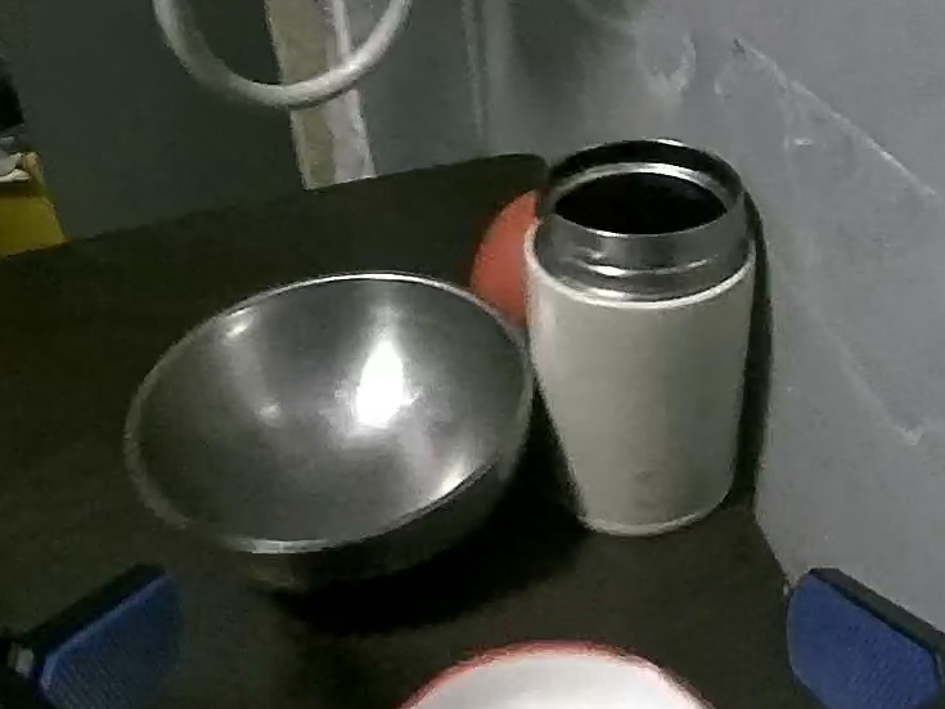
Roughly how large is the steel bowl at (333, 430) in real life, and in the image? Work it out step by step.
Physical span ≈ 12.4 cm
Opposite edges: (128, 470), (533, 389)
Apparent span = √((533 − 128)² + (470 − 389)²) = 413 px
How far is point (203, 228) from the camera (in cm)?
47.5
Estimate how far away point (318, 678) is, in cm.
26.2
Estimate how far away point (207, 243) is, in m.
0.462
